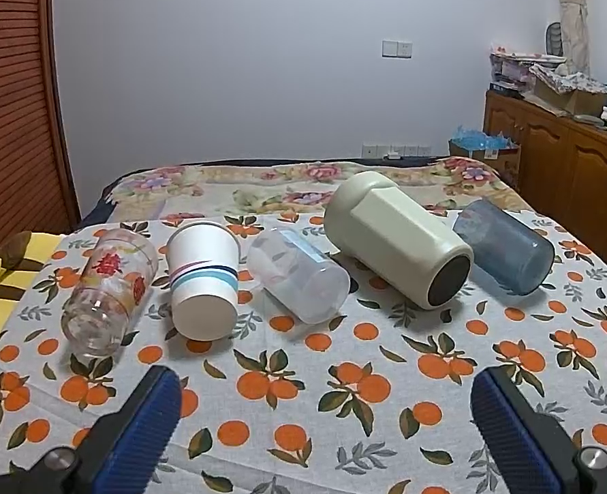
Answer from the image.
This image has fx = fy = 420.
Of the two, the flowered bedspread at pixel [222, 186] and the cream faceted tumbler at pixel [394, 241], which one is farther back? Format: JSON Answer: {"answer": "flowered bedspread"}
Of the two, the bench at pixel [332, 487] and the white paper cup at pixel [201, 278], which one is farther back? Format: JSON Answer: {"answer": "white paper cup"}
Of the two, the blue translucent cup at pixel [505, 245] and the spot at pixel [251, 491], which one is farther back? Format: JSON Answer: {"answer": "blue translucent cup at pixel [505, 245]"}
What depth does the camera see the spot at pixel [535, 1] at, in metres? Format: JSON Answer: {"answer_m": 1.986}
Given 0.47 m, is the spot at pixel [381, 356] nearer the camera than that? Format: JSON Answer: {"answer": true}
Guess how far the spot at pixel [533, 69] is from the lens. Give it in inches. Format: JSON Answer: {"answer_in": 67.9}
